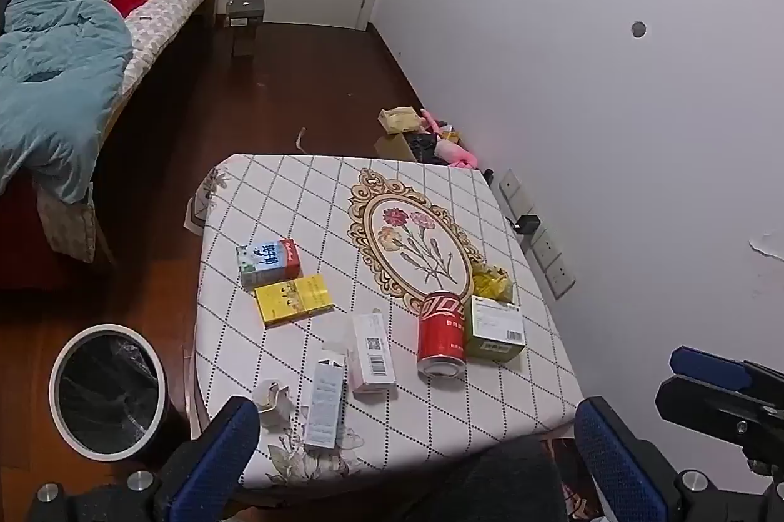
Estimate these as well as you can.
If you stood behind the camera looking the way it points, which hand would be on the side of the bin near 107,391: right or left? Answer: Left.
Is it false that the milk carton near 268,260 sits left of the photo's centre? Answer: No.
